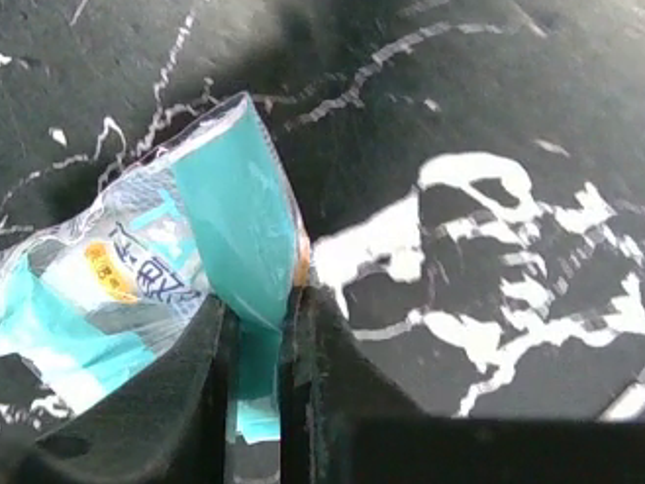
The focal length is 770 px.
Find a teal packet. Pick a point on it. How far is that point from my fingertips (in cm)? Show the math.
Where the fingertips would meet: at (269, 300), depth ≈ 14.9 cm
Teal packet: at (102, 289), depth ≈ 13.7 cm
Ahead = object depth - fingertip depth = 13.7 - 14.9 = -1.2 cm
Right of the fingertips ≈ -2.9 cm
Down from the fingertips ≈ -0.3 cm
Straight-line distance = sqrt(ahead^2 + right^2 + down^2) = sqrt((-1.2)^2 + (-2.9)^2 + (-0.3)^2) = 3.2 cm
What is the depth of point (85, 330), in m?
0.141
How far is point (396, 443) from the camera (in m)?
0.033
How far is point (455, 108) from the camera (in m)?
0.137
